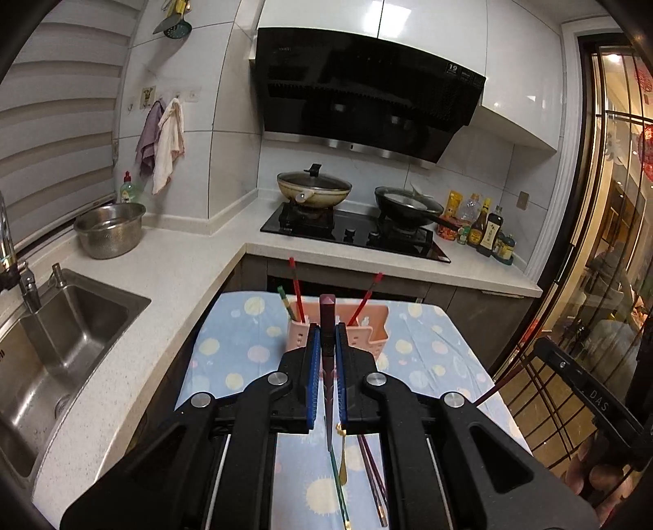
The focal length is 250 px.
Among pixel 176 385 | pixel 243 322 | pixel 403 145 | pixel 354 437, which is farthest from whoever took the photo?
pixel 403 145

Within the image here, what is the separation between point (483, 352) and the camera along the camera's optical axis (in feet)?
3.47

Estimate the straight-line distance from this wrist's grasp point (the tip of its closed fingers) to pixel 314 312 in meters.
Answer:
0.32

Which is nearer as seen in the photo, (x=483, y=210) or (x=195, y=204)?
(x=195, y=204)

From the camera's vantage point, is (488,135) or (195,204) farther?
(488,135)

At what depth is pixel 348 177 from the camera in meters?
1.26

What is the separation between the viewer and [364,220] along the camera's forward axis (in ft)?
3.96

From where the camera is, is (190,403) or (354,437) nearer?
(190,403)

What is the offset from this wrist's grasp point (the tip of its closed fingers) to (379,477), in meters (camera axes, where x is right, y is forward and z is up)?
(0.082, 0.149, -0.298)

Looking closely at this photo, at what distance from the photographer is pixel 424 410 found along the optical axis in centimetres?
6.5

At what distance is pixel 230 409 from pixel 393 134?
1217 mm

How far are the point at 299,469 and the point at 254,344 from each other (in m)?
0.28

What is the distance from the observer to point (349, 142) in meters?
1.11

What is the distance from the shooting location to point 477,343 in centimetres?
102.2

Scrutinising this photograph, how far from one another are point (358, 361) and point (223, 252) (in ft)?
2.31

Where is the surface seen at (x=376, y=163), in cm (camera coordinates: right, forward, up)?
(25.5, 121.8, 52.6)

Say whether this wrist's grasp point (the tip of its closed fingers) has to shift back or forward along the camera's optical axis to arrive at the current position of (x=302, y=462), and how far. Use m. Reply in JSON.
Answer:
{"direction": "forward", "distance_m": 0.164}

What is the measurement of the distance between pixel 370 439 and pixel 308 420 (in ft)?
1.27

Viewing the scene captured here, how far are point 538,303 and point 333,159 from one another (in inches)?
50.92

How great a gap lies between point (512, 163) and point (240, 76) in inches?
59.20

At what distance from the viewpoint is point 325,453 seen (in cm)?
31.6

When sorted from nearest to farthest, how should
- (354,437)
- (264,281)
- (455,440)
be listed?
(455,440), (354,437), (264,281)

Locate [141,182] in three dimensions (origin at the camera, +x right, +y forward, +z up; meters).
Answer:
(-0.676, 0.695, 0.298)

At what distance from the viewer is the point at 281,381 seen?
0.249 feet

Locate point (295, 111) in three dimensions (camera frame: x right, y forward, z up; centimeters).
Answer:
(-14.4, 98.6, 69.5)

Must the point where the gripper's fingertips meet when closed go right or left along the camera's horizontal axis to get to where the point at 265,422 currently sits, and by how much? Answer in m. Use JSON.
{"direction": "left", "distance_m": 0.016}

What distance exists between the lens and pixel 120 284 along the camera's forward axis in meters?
0.47
